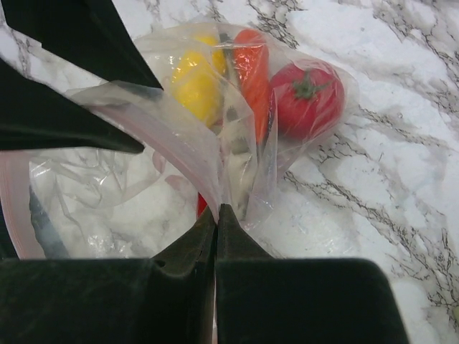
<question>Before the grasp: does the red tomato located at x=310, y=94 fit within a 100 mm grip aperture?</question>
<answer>yes</answer>
